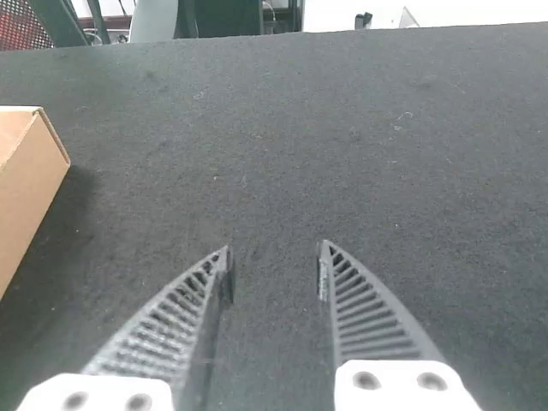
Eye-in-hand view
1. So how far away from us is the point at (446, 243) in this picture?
Approx. 23.6 centimetres
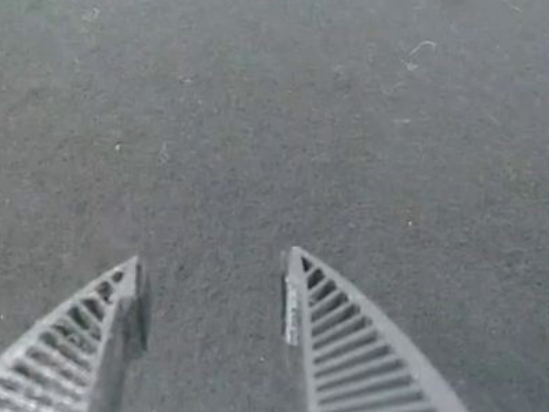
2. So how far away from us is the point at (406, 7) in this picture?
Approx. 35.6 centimetres
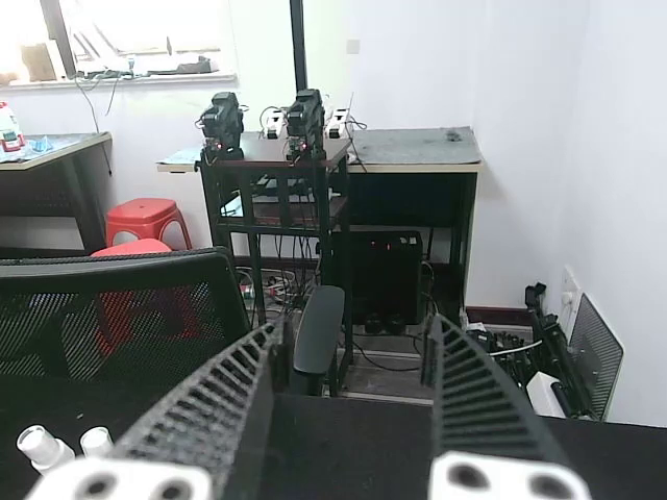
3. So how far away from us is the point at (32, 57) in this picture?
Approx. 202.7 centimetres
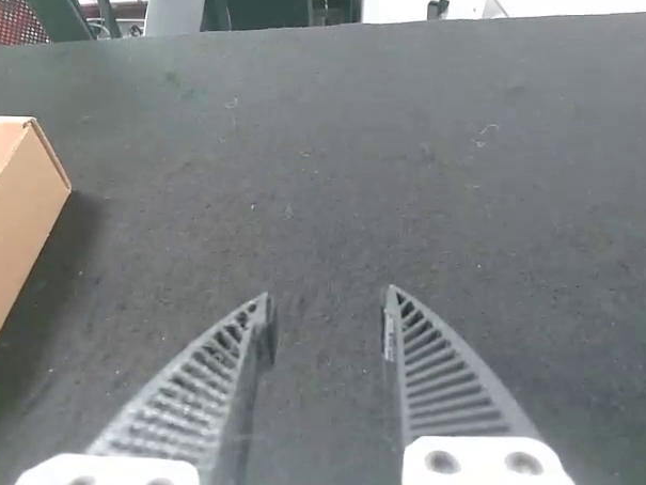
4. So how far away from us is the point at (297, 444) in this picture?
Approx. 19.0 centimetres
